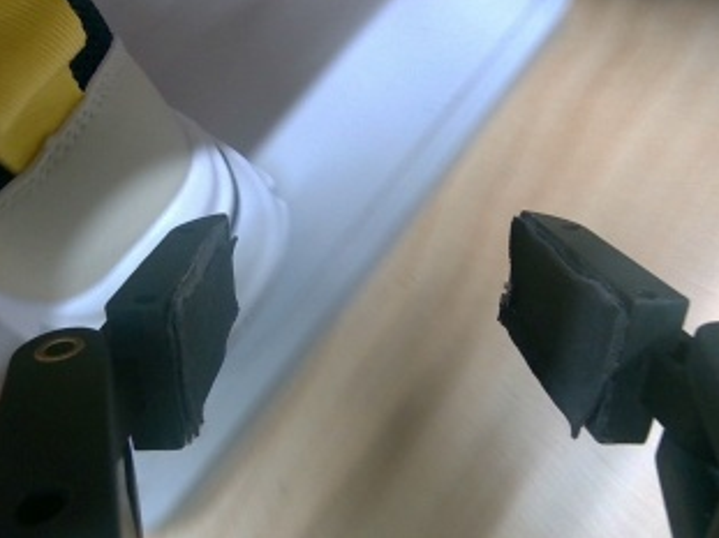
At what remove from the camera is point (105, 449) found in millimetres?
54

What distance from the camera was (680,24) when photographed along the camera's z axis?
187 millimetres

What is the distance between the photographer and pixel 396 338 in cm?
15.4

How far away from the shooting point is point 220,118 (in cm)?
18.4

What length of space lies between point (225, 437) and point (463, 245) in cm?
9.3

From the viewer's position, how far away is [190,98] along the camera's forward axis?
0.621ft

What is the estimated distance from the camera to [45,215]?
0.360 feet

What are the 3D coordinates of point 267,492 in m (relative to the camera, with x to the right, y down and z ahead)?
(-0.026, 0.063, 0.141)

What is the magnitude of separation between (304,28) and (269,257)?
0.334 ft

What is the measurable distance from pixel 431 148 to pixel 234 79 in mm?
82

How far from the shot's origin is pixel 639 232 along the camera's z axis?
0.159 m

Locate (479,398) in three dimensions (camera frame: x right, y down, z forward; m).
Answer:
(0.034, 0.037, 0.145)

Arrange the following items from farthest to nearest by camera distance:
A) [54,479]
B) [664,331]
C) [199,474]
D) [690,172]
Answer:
[690,172] → [199,474] → [664,331] → [54,479]

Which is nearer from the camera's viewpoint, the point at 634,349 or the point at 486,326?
the point at 634,349

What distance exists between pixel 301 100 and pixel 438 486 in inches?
5.36

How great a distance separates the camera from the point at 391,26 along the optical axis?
0.190 m

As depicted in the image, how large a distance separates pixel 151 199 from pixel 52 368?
5.7cm

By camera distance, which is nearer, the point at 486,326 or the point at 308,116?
the point at 486,326

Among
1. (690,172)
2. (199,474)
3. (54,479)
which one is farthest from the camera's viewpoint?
(690,172)

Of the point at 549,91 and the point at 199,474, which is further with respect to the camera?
the point at 549,91

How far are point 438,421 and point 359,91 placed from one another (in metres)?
0.116

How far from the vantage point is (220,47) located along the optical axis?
0.198 meters

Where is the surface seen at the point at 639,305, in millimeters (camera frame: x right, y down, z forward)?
(40, 5, 74)
